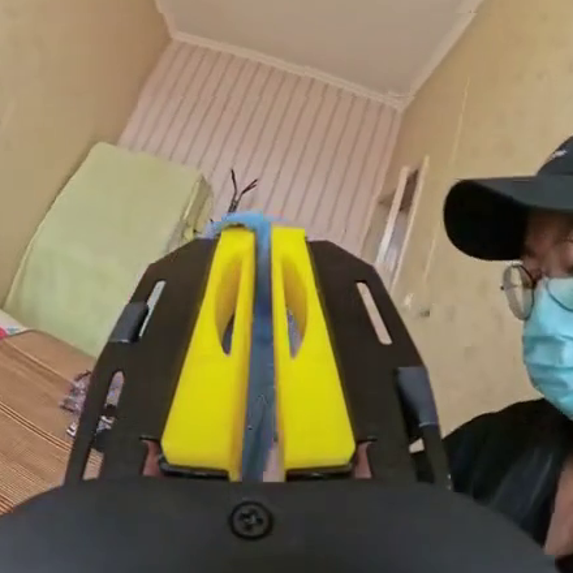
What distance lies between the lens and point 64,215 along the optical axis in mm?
2012

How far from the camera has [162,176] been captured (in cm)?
222.5

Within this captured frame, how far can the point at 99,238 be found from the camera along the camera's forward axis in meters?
2.063

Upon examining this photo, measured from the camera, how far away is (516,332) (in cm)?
90.1

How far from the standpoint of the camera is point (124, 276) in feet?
6.860

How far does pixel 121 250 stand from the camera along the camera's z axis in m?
2.094

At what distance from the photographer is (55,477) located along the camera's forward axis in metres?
0.689
